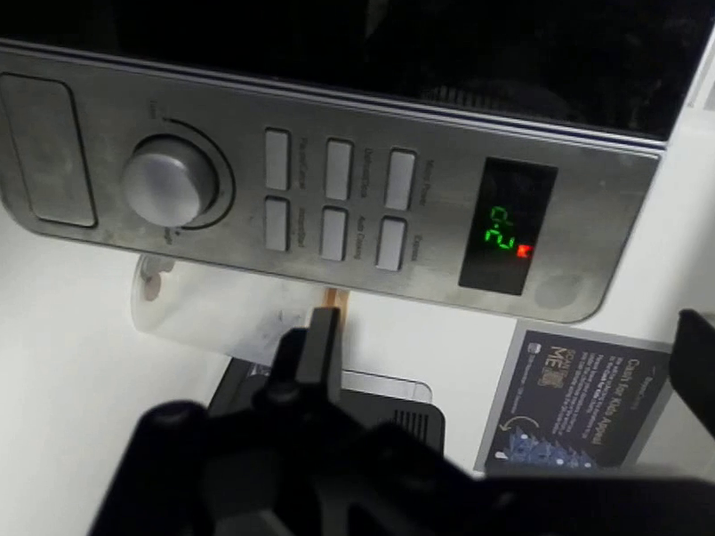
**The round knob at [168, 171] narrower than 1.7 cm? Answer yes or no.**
No.

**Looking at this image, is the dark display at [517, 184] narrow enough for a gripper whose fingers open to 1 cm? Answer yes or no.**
No.

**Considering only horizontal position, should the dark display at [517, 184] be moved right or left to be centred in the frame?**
left

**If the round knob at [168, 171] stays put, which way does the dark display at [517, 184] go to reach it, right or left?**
left

